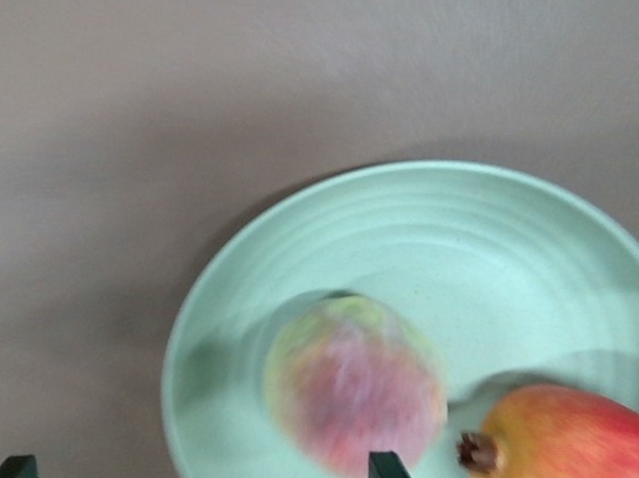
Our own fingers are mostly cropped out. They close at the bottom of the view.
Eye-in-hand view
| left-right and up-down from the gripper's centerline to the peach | 5.4 cm to the right / 0.5 cm up. |
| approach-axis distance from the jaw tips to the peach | 5.0 cm. |
